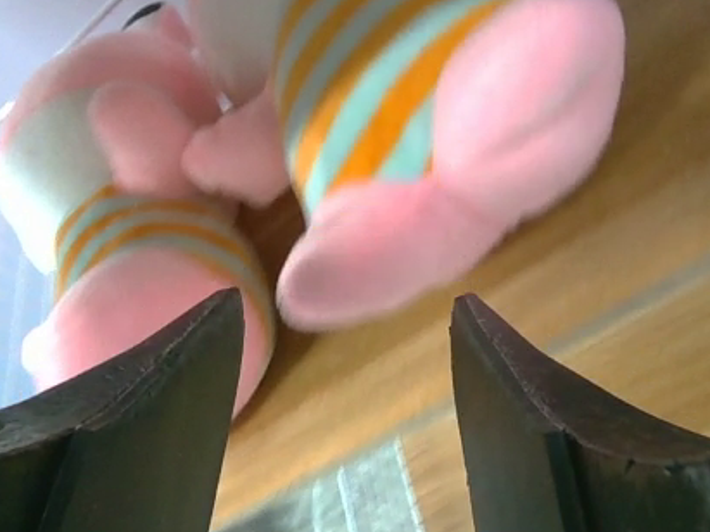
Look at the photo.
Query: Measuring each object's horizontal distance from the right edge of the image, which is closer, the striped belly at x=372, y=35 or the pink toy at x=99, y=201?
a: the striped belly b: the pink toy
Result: a
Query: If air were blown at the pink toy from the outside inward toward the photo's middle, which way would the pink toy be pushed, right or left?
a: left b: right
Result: b
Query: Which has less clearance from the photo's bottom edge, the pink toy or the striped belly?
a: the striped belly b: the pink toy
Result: b
